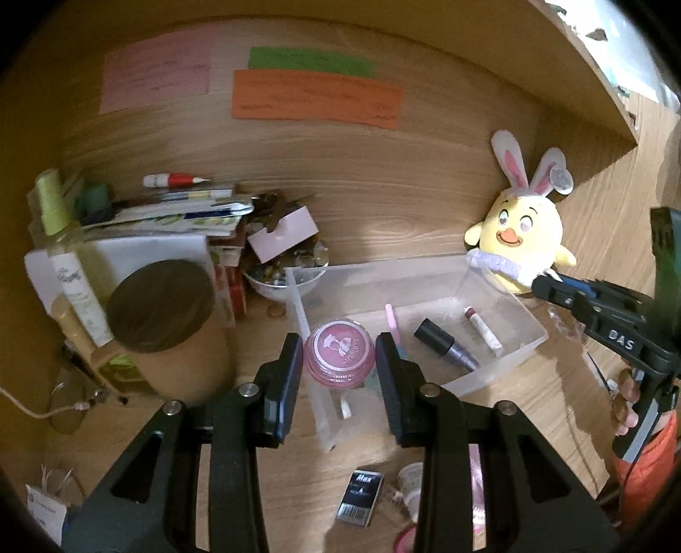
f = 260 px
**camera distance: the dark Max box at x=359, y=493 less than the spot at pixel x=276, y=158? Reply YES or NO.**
YES

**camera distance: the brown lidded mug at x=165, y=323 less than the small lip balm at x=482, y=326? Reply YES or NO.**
YES

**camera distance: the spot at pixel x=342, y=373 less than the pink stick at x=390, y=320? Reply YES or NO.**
YES

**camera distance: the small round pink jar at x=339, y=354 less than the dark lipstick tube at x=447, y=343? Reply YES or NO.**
YES

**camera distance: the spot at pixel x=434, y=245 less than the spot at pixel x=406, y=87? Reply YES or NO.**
NO

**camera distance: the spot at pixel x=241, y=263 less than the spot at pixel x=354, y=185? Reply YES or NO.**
YES

